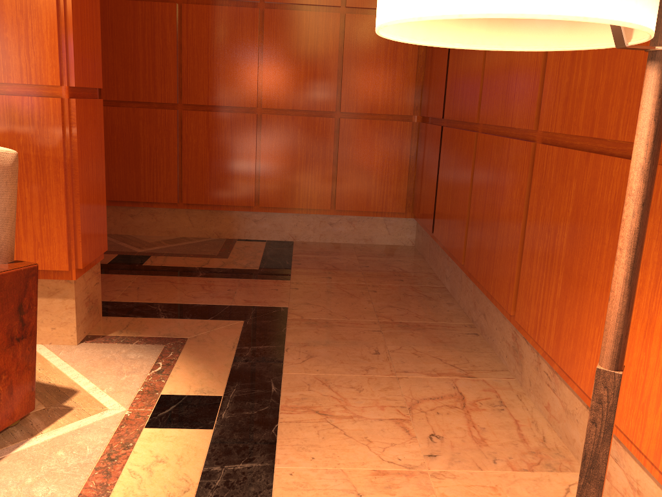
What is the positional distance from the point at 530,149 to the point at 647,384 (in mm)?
1120

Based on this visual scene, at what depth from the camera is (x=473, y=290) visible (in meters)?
3.22

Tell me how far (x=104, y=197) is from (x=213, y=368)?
1.03 metres

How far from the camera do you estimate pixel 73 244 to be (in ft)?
8.35

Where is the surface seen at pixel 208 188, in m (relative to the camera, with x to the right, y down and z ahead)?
(-1.00, -0.30, 4.69)

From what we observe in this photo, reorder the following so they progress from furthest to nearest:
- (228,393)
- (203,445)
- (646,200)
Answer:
(228,393) → (203,445) → (646,200)

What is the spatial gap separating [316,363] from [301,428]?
0.54m

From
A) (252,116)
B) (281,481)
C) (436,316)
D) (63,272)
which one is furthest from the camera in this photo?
(252,116)

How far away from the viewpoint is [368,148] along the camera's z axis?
4.67m

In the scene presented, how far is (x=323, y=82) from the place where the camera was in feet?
14.9

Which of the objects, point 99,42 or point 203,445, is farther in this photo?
point 99,42

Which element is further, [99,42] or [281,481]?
[99,42]

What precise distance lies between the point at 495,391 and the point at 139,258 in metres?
2.71

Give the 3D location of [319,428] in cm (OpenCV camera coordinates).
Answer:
(-4, 74, 209)

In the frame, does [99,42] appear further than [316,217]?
No

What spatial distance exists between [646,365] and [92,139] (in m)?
2.37

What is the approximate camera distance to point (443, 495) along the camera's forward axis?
1.76 m

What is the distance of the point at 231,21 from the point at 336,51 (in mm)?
845

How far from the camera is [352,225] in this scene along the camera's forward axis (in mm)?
4852

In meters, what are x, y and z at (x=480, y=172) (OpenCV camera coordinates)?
(0.79, -0.28, 3.01)

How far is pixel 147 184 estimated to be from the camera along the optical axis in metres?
4.66

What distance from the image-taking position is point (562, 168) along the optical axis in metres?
2.06

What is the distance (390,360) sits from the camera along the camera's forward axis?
8.78 ft
